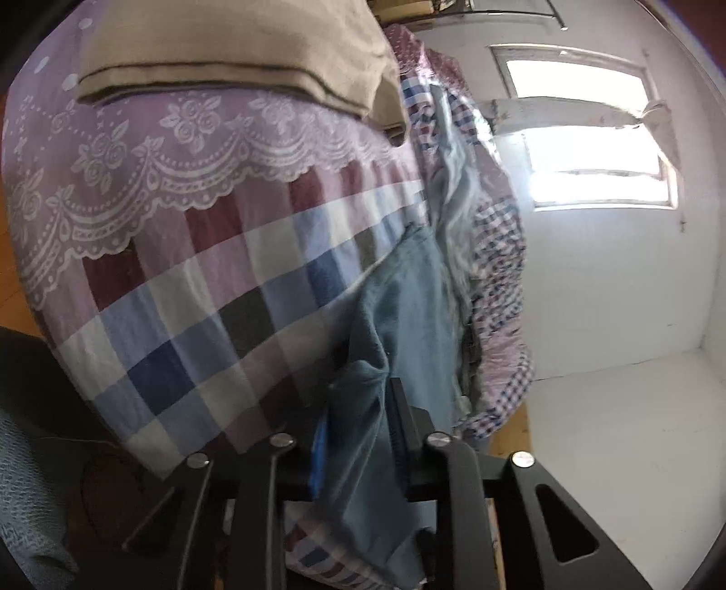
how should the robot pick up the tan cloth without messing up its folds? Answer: support it from underneath and keep it level
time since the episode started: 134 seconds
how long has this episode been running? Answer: it's been running for 134 seconds.
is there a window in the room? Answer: yes, there's a bright window in the white wall.
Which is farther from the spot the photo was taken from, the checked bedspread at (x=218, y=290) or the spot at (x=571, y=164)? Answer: the spot at (x=571, y=164)
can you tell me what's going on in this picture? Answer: a dark two-fingered gripper is holding up part of a blue-grey cloth over a patterned, checked fabric, with a folded tan cloth nearby and a bright window in a white wall.
